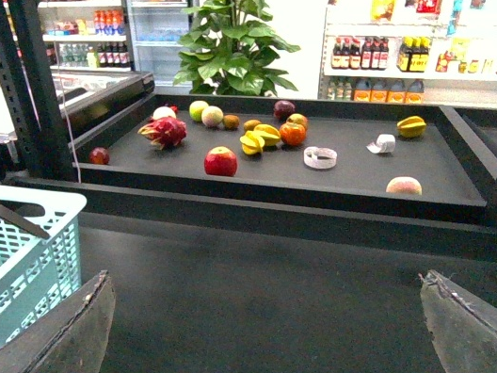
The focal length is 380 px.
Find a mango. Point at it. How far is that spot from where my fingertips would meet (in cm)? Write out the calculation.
Where the fingertips would meet: at (258, 280), depth ≈ 10.0 cm
Mango: at (411, 127), depth ≈ 129.8 cm
Forward = object depth - fingertip depth = 129.8 - 10.0 = 119.8 cm
Right of the fingertips ≈ 63.0 cm
Down from the fingertips ≈ -26.1 cm
Straight-line distance = sqrt(forward^2 + right^2 + down^2) = sqrt(119.8^2 + 63.0^2 + (-26.1)^2) = 137.8 cm
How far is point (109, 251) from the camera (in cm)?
79.1
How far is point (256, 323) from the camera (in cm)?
62.6
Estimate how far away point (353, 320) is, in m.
0.625
